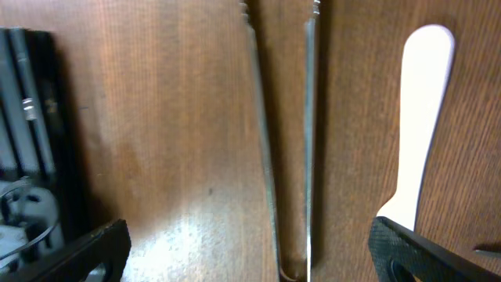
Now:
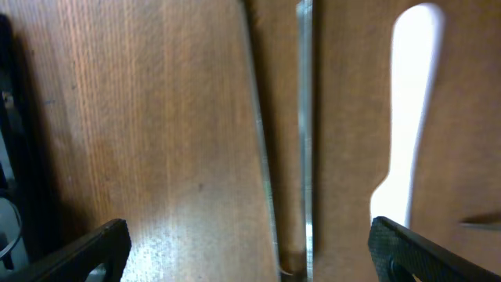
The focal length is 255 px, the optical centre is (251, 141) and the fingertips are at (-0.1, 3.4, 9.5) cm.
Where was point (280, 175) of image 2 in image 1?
[285, 186]
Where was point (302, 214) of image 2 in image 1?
[305, 224]
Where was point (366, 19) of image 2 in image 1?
[374, 38]
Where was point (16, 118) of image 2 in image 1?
[57, 121]
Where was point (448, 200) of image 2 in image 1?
[459, 224]
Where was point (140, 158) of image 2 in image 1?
[158, 161]
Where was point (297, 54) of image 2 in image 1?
[303, 71]
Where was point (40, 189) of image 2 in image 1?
[75, 183]
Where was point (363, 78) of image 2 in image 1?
[371, 96]
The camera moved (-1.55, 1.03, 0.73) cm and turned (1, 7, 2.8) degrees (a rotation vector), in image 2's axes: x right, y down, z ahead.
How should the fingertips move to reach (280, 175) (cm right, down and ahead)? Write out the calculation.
In image 1: (285, 186)
Lens distortion: small
Without the rotation = (285, 186) rotated by (-1, -7, -2.8) degrees = (256, 189)
Parallax in x = 256 - 280 = -24 px
Pixels from centre = 256 - 251 = 5 px
Depth = (focal length * move right - pixels from centre * move ahead) / parallax = (255 * (-1.55) - 5 * 0.73) / (-24) = (-395.25 - 3.65) / (-24) = -398.9 / (-24) = 16.6 cm
Right of the camera = (x - centre x) * depth / focal length = (280 - 251) * 16.6 / 255 = 1.9 cm
Down from the camera = (y - centre y) * depth / focal length = (175 - 141) * 16.6 / 255 = 2.2 cm
Offset = (right, down, depth) - fingertips = (1.9, 2.2, 16.6) - (-0.1, 3.4, 9.5) = (2.0, -1.2, 7.1) cm
If I closed now, would that point be between the fingertips? no
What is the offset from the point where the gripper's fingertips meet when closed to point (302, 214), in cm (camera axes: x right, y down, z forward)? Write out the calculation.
In image 1: (305, 224)
Lens distortion: small
Without the rotation = (305, 224) rotated by (-1, -7, -2.8) degrees = (277, 225)
Parallax in x = 277 - 302 = -25 px
Pixels from centre = 277 - 251 = 26 px
Depth = (focal length * move right - pixels from centre * move ahead) / parallax = (255 * (-1.55) - 26 * 0.73) / (-25) = (-395.25 - 18.98) / (-25) = -414.23 / (-25) = 16.6 cm
Right of the camera = (x - centre x) * depth / focal length = (302 - 251) * 16.6 / 255 = 3.3 cm
Down from the camera = (y - centre y) * depth / focal length = (214 - 141) * 16.6 / 255 = 4.8 cm
Offset = (right, down, depth) - fingertips = (3.3, 4.8, 16.6) - (-0.1, 3.4, 9.5) = (3.4, 1.4, 7.1) cm
If I closed now, would that point be between the fingertips? no
